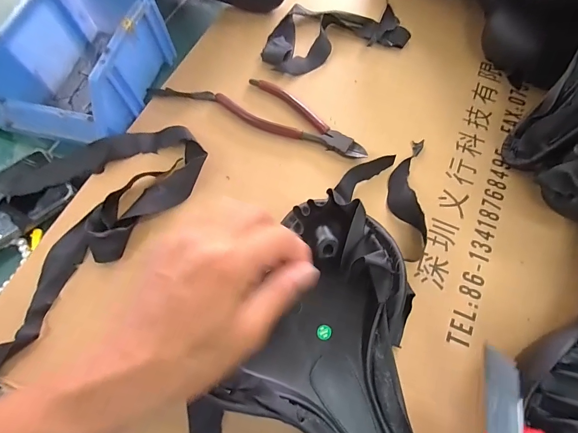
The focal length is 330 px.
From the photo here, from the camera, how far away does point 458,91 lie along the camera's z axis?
0.374 m

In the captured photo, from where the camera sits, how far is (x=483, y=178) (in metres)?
0.329

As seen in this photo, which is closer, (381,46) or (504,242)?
(504,242)

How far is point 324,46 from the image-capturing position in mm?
391

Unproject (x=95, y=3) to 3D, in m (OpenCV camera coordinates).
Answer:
(-0.234, -0.260, 0.422)

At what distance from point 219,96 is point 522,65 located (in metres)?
0.338

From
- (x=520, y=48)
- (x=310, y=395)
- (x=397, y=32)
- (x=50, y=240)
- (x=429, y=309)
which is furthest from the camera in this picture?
(x=397, y=32)

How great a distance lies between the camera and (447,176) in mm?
332

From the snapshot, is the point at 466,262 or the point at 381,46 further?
the point at 381,46

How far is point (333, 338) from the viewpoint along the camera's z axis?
242 millimetres

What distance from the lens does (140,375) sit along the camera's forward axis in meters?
0.145

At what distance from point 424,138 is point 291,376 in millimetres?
269

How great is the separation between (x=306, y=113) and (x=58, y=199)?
252 mm

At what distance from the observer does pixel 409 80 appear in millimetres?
382

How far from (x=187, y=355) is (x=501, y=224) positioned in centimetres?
30.3

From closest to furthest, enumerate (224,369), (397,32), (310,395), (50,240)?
(224,369), (310,395), (50,240), (397,32)

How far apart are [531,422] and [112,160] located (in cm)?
40.4

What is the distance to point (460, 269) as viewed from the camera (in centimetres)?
29.5

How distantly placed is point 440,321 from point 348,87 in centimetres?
26.5

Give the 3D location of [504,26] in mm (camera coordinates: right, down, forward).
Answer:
(239, -210, 354)

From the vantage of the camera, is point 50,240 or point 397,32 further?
point 397,32

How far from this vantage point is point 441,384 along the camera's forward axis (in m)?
0.256

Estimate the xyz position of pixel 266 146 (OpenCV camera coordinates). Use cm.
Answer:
(-2.2, -7.2, 34.4)
